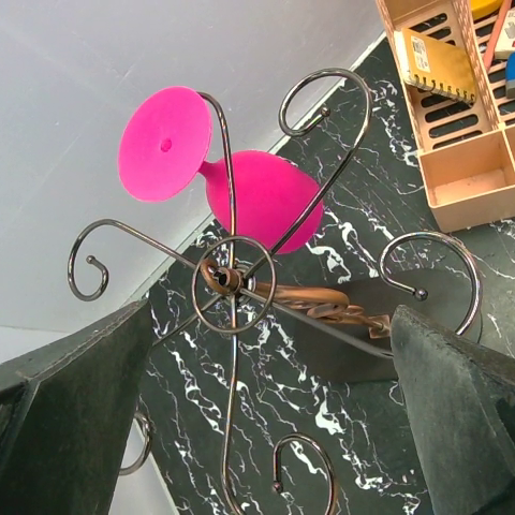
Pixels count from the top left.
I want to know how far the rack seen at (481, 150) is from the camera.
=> About 17.5 inches
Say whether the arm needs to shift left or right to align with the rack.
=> Right
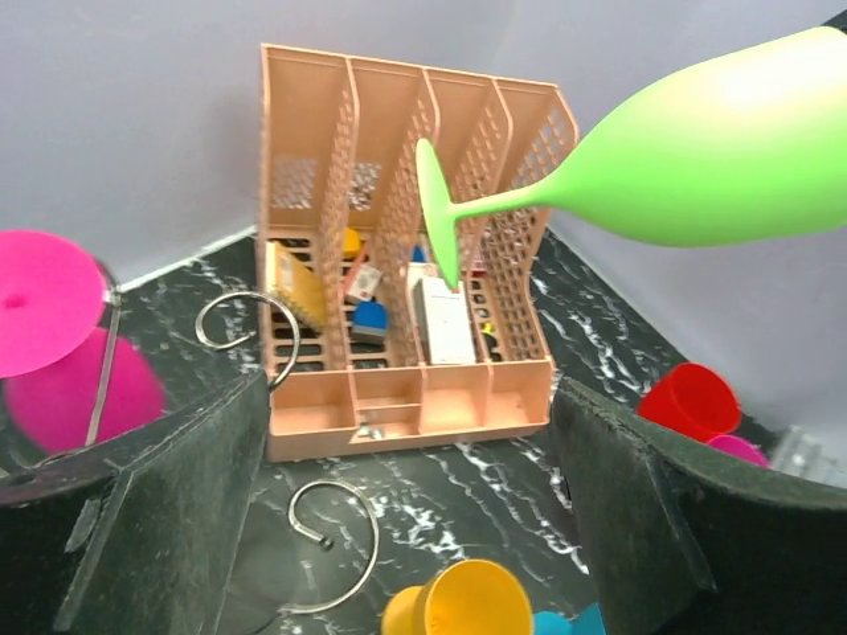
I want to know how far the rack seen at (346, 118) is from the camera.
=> About 20.7 inches
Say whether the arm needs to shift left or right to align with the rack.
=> Left
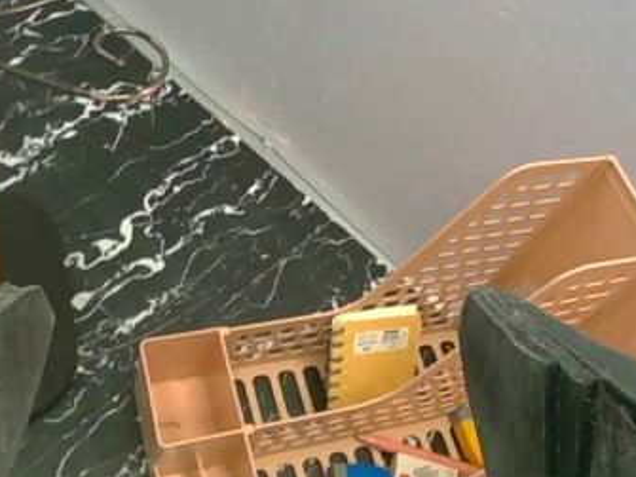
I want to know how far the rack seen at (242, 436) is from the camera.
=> About 21.3 inches
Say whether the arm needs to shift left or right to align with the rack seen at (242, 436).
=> Left
